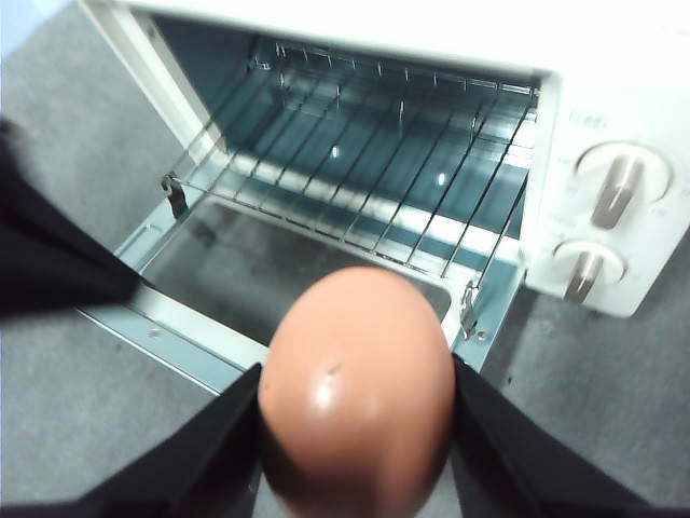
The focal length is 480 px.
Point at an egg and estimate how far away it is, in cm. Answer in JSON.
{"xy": [358, 382], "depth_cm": 8.7}
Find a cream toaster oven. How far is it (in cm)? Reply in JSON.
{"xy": [487, 150], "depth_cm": 39.5}
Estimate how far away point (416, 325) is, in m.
0.098
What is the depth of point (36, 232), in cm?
16.1
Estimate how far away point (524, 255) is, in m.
0.300
